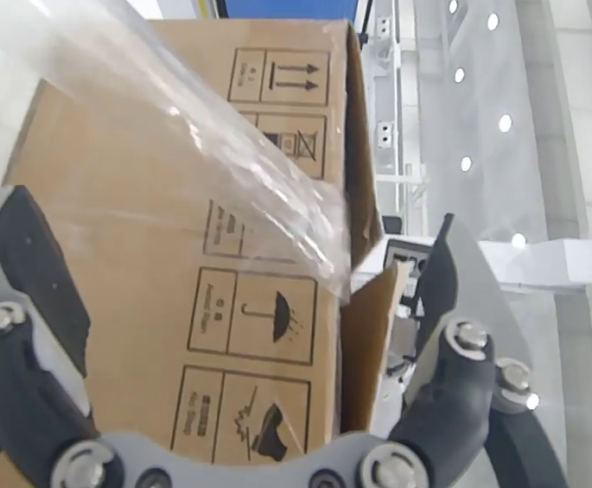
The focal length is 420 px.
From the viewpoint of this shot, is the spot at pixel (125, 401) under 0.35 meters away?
Yes.
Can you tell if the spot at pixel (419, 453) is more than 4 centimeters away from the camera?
Yes.
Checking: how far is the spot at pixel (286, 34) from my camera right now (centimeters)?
20.8 centimeters.
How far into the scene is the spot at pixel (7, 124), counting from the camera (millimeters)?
182 millimeters.
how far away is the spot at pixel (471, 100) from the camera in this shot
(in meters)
6.593 meters.
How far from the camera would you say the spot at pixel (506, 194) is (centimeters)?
602.5 centimeters.
